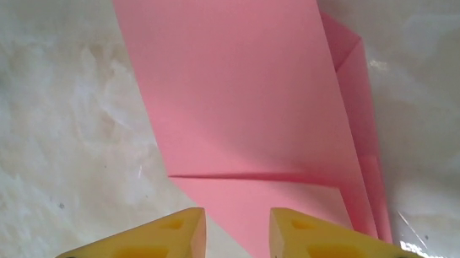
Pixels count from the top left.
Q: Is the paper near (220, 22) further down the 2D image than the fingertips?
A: No.
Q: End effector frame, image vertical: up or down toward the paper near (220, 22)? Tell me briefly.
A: It has to go up to point at the paper near (220, 22).
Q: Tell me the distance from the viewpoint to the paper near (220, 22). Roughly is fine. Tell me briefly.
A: Around 0.13 m.
